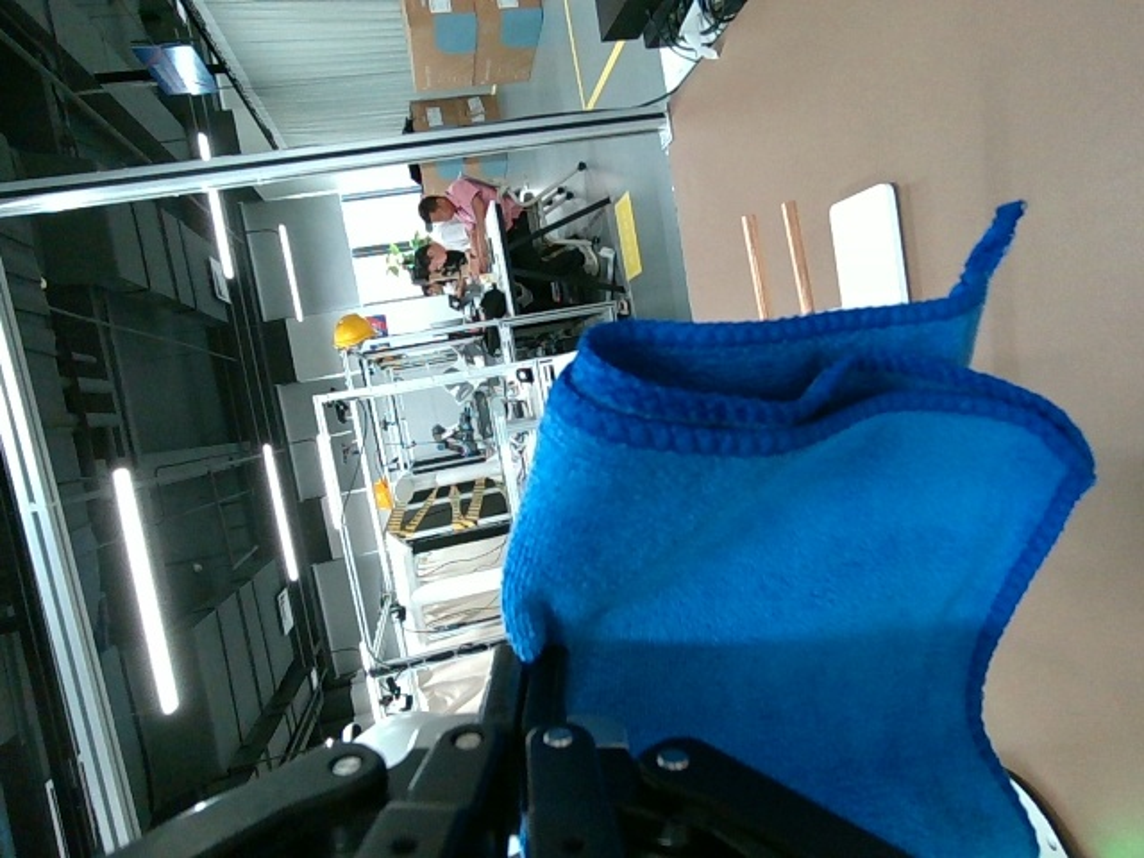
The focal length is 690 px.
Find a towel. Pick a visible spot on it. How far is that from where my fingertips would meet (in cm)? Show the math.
Where the fingertips would meet: pixel (531, 683), depth ≈ 16.4 cm
Towel: pixel (787, 590), depth ≈ 14.9 cm
Forward = object depth - fingertip depth = 14.9 - 16.4 = -1.5 cm
Right of the fingertips ≈ 5.6 cm
Down from the fingertips ≈ -2.5 cm
Straight-line distance = sqrt(forward^2 + right^2 + down^2) = sqrt((-1.5)^2 + 5.6^2 + (-2.5)^2) = 6.3 cm
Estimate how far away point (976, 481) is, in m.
0.15
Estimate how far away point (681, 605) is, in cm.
14.9
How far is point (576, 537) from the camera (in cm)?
13.9
